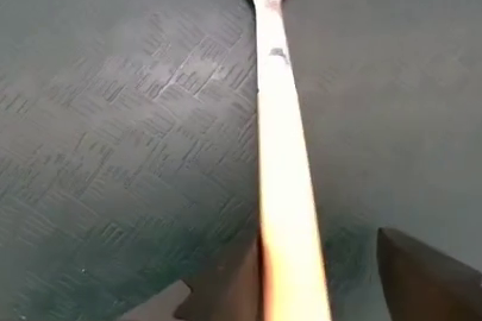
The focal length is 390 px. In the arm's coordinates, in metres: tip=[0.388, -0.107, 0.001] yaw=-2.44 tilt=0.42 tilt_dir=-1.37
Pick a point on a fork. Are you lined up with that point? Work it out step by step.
Fork: pixel (282, 187)
Going straight down, the gripper lands at: (315, 245)
Error right in the image ~ -0.011 m
Error up in the image ~ 0.017 m
Image right, in the arm's axes = (cos(yaw), sin(yaw)) = (cos(-2.44), sin(-2.44)) = (-0.764, -0.645)
Image up, in the arm's axes = (-sin(yaw), cos(yaw)) = (0.645, -0.764)
Move = error right * image right + error up * image up = -0.011 * (-0.764, -0.645) + 0.017 * (0.645, -0.764) = (0.019, -0.006) m
New position = tip + move = (0.388, -0.107) + (0.019, -0.006) = (0.407, -0.113) m
Distance to move = sqrt(0.019**2 + (-0.006)**2) = 0.01992 m
Lined up (within 0.02 m)? 0.01992 < 0.02, so yes
